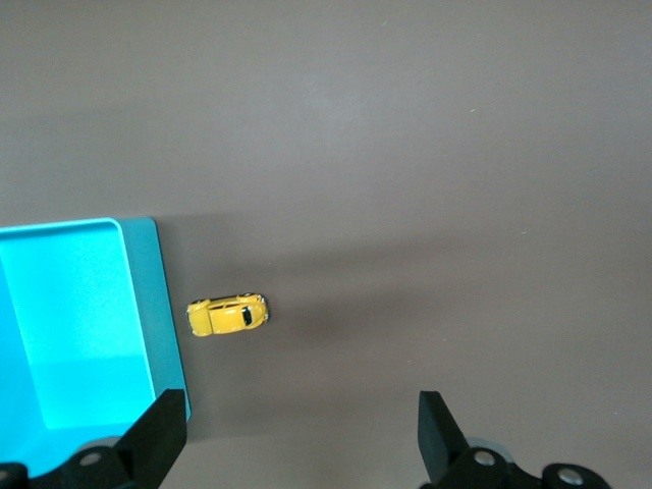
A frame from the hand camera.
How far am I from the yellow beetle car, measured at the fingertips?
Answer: Around 37.1 cm
